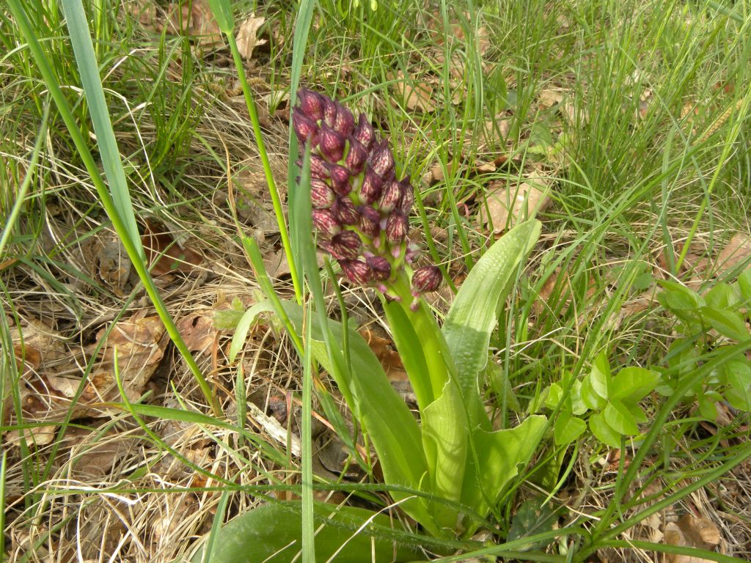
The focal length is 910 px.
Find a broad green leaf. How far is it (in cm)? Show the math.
Position in the image: (377, 411)
Edges: (287, 301), (438, 531)
Apparent size = sqrt((438 - 287)^2 + (531 - 301)^2) = 275 px
True size ≈ 10.9 cm
Depth = focal length * true size / apparent size = 910 * 10.9 / 275 = 36.1 cm
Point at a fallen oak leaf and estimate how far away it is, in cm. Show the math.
Position in the image: (249, 35)
Edges: (243, 58), (254, 13)
Apparent size = sqrt((254 - 243)^2 + (58 - 13)^2) = 46 px
True size ≈ 3.2 cm
Depth = focal length * true size / apparent size = 910 * 3.2 / 46 = 63.3 cm
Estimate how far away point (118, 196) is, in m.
0.32
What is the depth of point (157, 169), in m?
0.53
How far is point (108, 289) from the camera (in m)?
0.49
